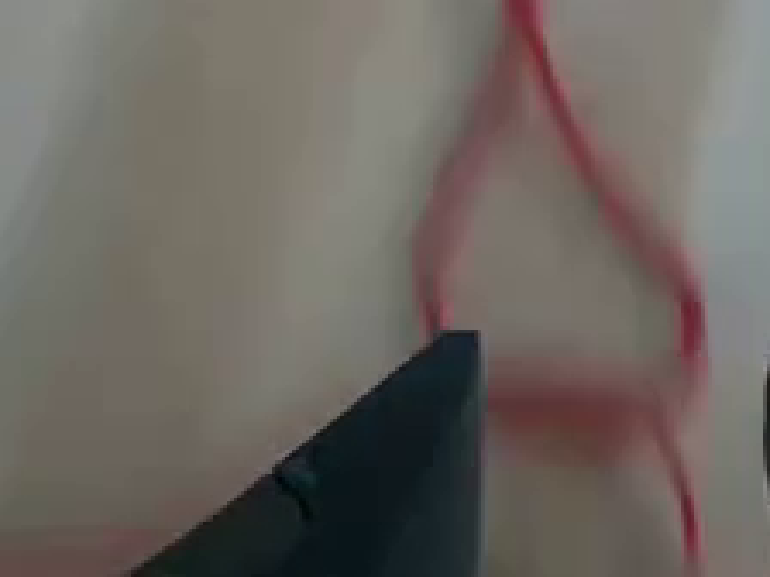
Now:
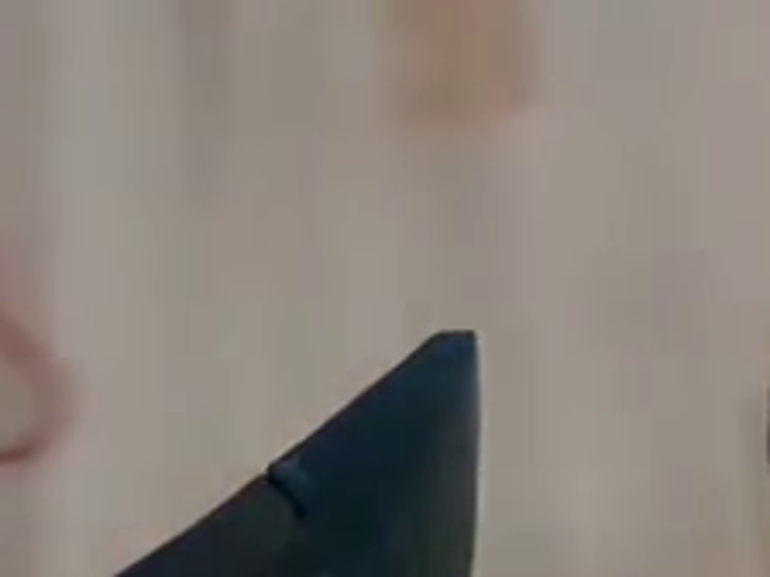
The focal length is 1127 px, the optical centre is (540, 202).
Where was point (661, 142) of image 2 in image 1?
out of view
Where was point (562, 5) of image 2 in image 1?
out of view
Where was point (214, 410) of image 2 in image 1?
out of view
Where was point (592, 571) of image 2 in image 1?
out of view
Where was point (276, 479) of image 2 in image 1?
on the gripper
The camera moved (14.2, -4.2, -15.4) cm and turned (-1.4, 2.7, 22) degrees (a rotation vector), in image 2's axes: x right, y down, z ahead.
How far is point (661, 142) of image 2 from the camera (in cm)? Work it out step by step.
Match in image 1: out of view, so can't triangulate
Depth by eye: about 29.0 cm
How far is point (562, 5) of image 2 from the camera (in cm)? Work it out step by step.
Match in image 1: out of view, so can't triangulate
Depth by eye: about 30.3 cm
